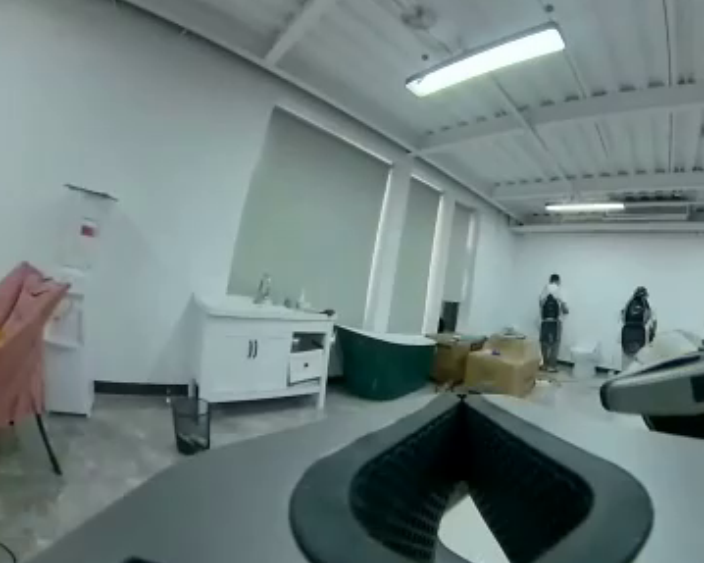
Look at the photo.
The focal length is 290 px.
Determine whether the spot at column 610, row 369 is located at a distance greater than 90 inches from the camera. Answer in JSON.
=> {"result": true}
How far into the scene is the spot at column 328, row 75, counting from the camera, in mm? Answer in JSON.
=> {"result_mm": 2479}
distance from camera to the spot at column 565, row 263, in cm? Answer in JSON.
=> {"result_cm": 392.9}
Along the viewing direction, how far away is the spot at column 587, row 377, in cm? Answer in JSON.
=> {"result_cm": 345.6}
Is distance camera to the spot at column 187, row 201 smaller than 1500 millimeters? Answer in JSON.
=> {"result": false}
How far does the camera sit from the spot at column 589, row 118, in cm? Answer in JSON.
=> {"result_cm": 164.6}
